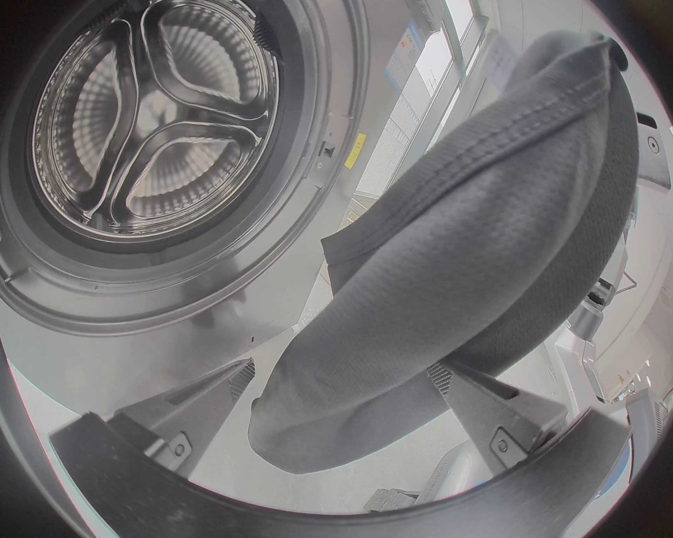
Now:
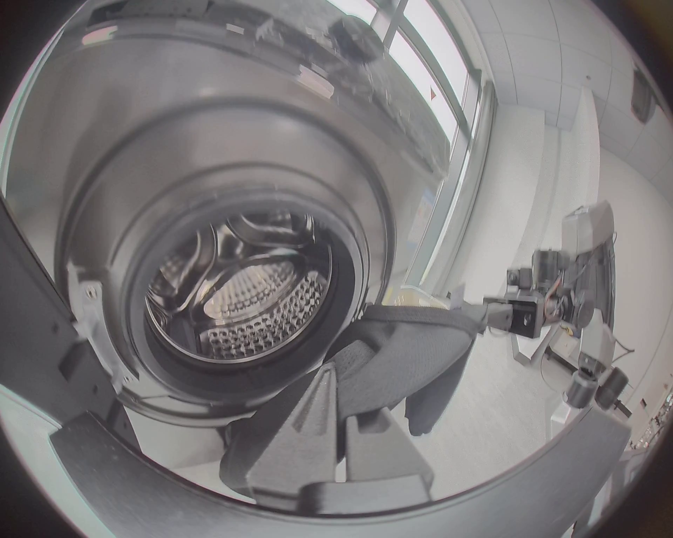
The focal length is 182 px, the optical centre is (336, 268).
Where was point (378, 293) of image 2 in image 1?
[343, 141]
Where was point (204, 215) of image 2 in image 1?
moved
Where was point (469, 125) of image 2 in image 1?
[465, 63]
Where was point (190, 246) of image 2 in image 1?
[111, 115]
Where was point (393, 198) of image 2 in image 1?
[368, 2]
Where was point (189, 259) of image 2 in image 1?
[107, 132]
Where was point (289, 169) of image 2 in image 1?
out of view
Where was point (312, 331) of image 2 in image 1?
[245, 194]
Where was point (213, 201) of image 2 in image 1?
moved
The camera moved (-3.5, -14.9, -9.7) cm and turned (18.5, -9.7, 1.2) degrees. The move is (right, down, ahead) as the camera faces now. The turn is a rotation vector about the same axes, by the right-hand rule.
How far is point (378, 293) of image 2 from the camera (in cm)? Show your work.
In image 1: (343, 141)
Lens distortion: too large to triangulate
Estimated depth ≈ 35.0 cm
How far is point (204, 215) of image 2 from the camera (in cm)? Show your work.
In image 1: it moved, so can't triangulate
Estimated depth ≈ 11.9 cm
